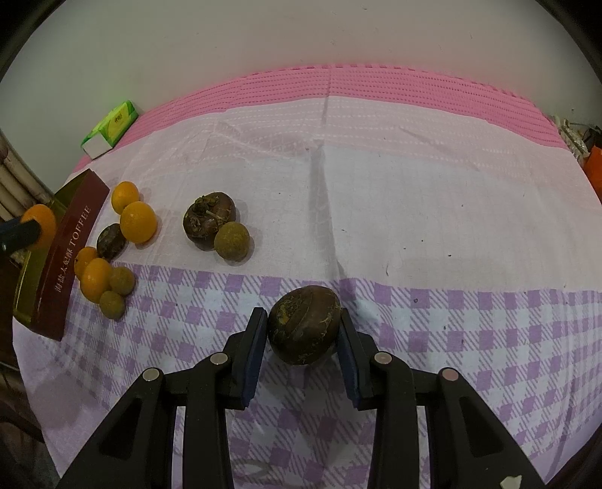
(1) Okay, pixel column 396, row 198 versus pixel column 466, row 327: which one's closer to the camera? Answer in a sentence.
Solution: Pixel column 466, row 327 is the nearer one.
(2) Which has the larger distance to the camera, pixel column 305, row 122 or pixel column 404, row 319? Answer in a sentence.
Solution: Pixel column 305, row 122 lies farther out.
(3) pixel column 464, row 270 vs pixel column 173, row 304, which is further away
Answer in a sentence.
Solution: Pixel column 173, row 304 is deeper.
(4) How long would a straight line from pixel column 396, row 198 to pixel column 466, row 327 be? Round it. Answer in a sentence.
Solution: It comes to 10 cm.
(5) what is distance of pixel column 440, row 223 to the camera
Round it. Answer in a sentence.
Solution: I'd estimate 15 cm.
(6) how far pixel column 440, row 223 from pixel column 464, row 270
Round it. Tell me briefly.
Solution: Estimated: 4 cm.
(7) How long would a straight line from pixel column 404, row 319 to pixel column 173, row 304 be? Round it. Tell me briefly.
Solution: ~15 cm
